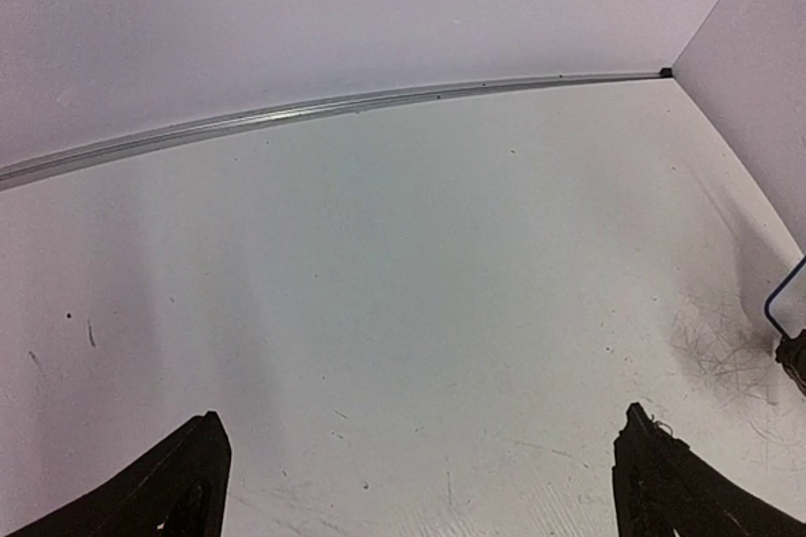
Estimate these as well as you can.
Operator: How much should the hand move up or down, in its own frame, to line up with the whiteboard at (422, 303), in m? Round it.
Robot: down by 0.17
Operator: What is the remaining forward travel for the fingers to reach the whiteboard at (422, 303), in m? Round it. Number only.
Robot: 0.28
